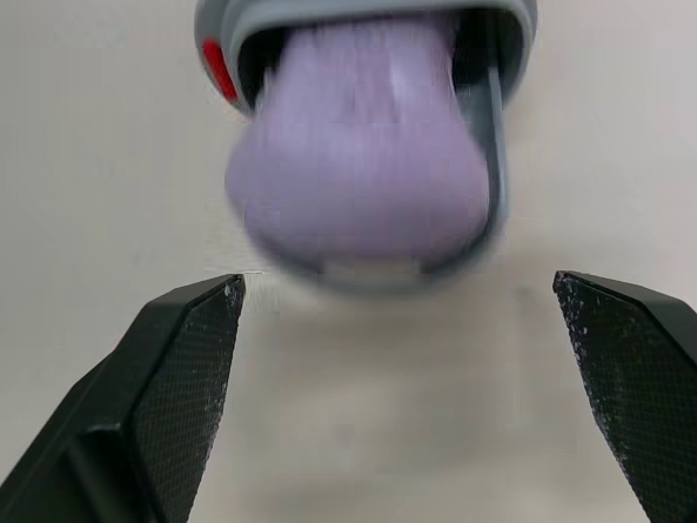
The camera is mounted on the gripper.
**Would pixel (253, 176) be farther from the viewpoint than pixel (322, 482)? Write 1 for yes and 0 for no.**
0

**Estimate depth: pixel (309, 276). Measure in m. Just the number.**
0.090

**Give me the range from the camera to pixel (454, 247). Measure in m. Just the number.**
0.086

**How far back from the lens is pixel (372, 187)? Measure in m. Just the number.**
0.078

